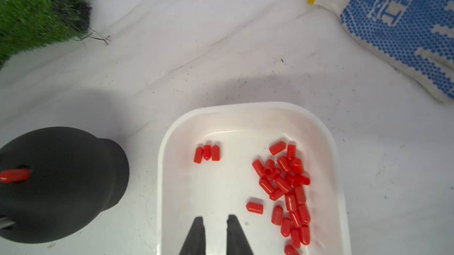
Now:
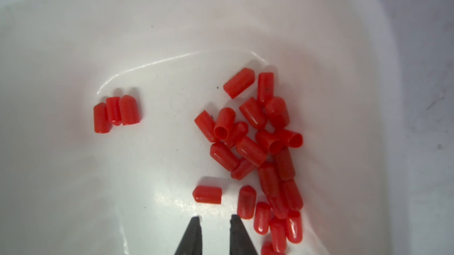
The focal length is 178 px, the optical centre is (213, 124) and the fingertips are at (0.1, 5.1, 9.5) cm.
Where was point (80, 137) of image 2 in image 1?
[187, 163]
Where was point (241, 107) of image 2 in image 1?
[278, 160]
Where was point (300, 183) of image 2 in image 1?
[308, 206]
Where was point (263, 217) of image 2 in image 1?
[286, 226]
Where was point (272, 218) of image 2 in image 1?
[292, 227]
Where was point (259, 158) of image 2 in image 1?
[286, 189]
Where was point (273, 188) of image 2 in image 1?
[293, 208]
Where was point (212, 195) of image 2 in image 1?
[257, 208]
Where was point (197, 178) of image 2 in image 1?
[248, 197]
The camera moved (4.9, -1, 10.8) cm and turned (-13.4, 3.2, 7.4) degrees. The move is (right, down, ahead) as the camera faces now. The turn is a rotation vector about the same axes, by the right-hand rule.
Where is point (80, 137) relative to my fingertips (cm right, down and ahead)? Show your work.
Same point in image 1: (187, 163)
Lens distortion: small
Corrected for the turn = (187, 163) rotated by (13.4, -3.2, -7.4) degrees = (180, 125)
Parallax in x = 180 − 80 = 100 px
Pixels from centre = 180 − 213 = -33 px
Depth = (focal length × move right − pixels from centre × move ahead) / parallax = (178 × 4.9 − (-33) × 10.8) / 100 = (872.2 − (-356.4)) / 100 = 1228.6 / 100 = 12.3 cm
Right of the camera = (x − centre x) × depth / focal length = (80 − 213) × 12.3 / 178 = -9.2 cm
Down from the camera = (y − centre y) × depth / focal length = (137 − 124) × 12.3 / 178 = 0.9 cm
Offset = (right, down, depth) − fingertips = (-9.2, 0.9, 12.3) − (0.1, 5.1, 9.5) = (-9.3, -4.2, 2.8) cm
Would closing now pinch that exact spot? no
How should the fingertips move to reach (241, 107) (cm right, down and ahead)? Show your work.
Same point in image 1: (278, 160)
Lens distortion: small
Corrected for the turn = (278, 160) rotated by (13.4, -3.2, -7.4) degrees = (267, 110)
Parallax in x = 267 − 241 = 26 px
Pixels from centre = 267 − 213 = 54 px
Depth = (focal length × move right − pixels from centre × move ahead) / parallax = (178 × 4.9 − 54 × 10.8) / 26 = (872.2 − 583.2) / 26 = 289 / 26 = 11.1 cm
Right of the camera = (x − centre x) × depth / focal length = (241 − 213) × 11.1 / 178 = 1.7 cm
Down from the camera = (y − centre y) × depth / focal length = (107 − 124) × 11.1 / 178 = -1.1 cm
Offset = (right, down, depth) − fingertips = (1.7, -1.1, 11.1) − (0.1, 5.1, 9.5) = (1.6, -6.2, 1.6) cm
Would closing now pinch that exact spot? no
